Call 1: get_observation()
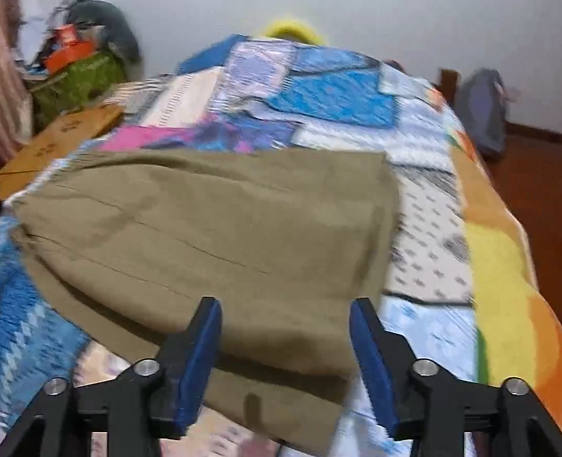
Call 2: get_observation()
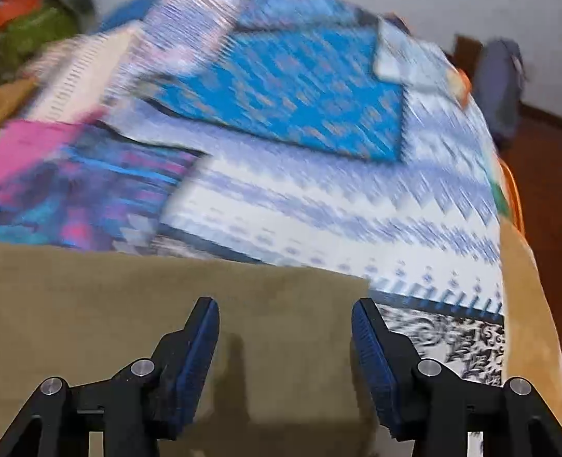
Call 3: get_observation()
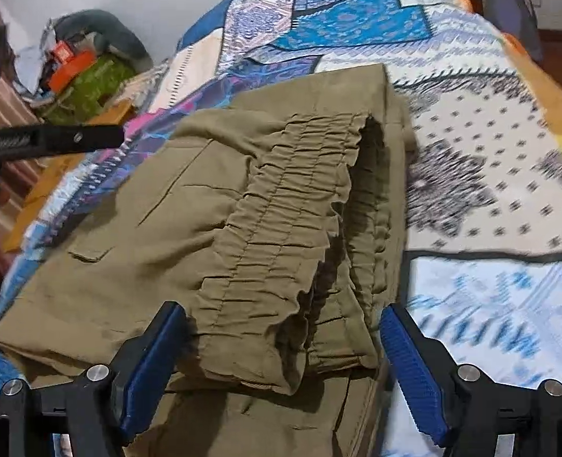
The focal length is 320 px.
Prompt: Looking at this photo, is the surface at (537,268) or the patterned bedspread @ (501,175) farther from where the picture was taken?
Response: patterned bedspread @ (501,175)

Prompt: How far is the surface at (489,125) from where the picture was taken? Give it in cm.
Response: 21.4

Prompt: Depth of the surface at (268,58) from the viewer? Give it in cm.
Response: 39.2

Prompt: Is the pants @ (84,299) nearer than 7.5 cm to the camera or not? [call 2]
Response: no

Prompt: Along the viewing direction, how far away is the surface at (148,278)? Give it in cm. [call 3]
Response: 13.1

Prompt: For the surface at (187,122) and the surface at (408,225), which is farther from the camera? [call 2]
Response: surface at (187,122)

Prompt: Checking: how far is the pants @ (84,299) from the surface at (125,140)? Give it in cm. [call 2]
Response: 14.5

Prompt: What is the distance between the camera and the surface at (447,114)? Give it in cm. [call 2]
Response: 27.3

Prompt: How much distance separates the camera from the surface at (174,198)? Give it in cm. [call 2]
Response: 20.7

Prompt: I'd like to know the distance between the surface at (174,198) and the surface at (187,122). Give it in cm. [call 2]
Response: 9.3

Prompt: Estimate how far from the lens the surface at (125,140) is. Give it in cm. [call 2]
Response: 24.0

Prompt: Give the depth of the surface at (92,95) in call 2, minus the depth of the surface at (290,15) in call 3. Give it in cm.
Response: -16.3

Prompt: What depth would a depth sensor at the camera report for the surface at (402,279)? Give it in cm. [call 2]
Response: 18.4

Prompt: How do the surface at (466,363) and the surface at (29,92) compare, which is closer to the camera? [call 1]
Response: surface at (466,363)

